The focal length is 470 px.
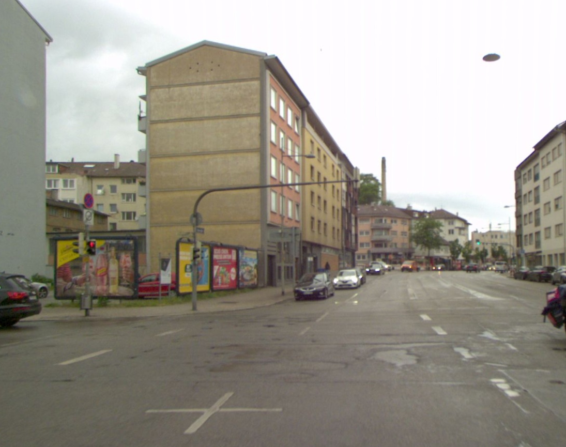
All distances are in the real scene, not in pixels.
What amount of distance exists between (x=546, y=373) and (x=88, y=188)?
249ft

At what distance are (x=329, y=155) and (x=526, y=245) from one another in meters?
31.0

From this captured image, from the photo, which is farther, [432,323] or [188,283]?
[188,283]

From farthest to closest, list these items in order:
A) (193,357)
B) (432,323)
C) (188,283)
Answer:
(188,283) > (432,323) > (193,357)

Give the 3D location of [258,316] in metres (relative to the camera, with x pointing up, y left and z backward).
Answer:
(-3.49, 0.75, -17.57)

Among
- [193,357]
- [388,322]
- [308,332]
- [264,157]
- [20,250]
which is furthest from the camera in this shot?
[264,157]

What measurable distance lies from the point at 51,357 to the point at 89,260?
29.5 feet

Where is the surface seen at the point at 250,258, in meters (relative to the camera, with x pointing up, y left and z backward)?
(-2.54, 1.94, -33.60)

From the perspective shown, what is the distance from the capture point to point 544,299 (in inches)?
1150

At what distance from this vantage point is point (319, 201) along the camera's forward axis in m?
53.0

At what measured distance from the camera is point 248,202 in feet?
124

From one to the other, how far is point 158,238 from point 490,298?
26235 mm

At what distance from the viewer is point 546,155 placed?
52826 mm

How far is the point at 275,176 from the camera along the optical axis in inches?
1541

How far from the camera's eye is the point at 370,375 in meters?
9.41

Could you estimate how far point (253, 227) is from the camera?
37.6m

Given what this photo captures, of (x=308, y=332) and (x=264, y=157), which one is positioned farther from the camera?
(x=264, y=157)

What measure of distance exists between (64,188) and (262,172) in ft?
155

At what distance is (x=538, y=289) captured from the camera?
38.4 meters

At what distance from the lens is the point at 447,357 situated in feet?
35.7

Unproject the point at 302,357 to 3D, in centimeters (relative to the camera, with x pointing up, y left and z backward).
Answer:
(-261, -44, -899)

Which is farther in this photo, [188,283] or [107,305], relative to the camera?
[188,283]

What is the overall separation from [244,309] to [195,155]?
68.2 ft
